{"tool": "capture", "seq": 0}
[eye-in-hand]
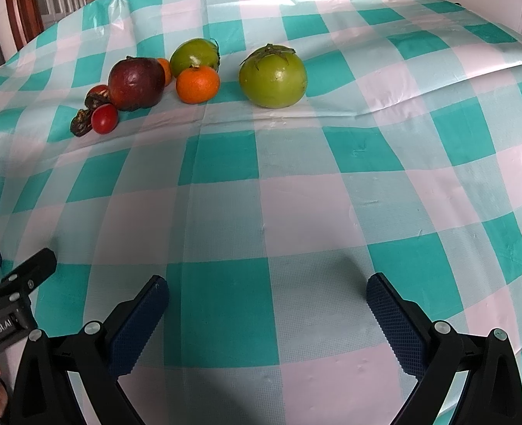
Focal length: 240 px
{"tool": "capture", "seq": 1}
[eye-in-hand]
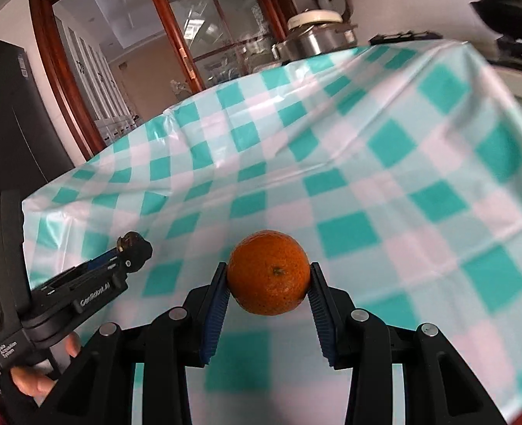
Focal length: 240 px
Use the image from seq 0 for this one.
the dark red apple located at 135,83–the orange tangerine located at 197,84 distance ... 66 millimetres.
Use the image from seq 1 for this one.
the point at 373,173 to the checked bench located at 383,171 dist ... 15 millimetres.
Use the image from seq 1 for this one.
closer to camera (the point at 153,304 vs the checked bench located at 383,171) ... The point at 153,304.
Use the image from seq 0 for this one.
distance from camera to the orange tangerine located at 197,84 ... 204 millimetres.
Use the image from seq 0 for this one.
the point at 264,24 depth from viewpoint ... 256 millimetres.
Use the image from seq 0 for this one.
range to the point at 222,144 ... 181 millimetres.
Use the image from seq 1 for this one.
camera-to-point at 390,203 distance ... 236 millimetres.
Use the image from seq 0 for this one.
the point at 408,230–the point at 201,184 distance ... 140 millimetres.
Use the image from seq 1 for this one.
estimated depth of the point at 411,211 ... 213 millimetres.
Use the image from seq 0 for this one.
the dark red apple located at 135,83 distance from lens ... 189 millimetres.
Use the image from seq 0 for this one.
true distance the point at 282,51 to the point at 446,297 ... 221 millimetres.
